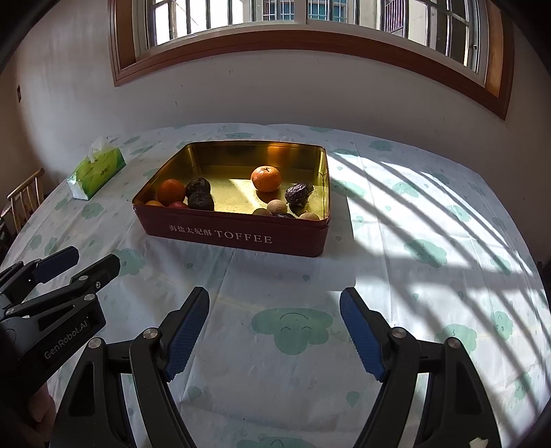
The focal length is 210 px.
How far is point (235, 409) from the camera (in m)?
0.120
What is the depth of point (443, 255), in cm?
21.6
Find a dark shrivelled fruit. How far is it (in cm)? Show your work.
Location: (297, 195)
Edges: (291, 205), (304, 182)
Apparent span = sqrt((304 - 291)**2 + (205 - 182)**2) = 26 px
True span ~ 3.3 cm
Distance from the camera = focal length * true span / apparent span = 210 * 3.3 / 26 = 26.7 cm
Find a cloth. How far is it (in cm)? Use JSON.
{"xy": [422, 237], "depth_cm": 23.9}
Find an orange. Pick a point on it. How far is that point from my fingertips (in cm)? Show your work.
Where the fingertips would meet: pixel (275, 292), depth ~ 12.9 cm
Orange: pixel (264, 177), depth ~ 27.9 cm
Ahead = object depth - fingertip depth = 27.9 - 12.9 = 15.0 cm
Right of the fingertips ~ -1.3 cm
Down from the fingertips ~ -11.1 cm
Distance = sqrt(ahead**2 + right**2 + down**2) = sqrt(15.0**2 + (-1.3)**2 + (-11.1)**2) = 18.7 cm
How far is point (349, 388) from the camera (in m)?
0.129
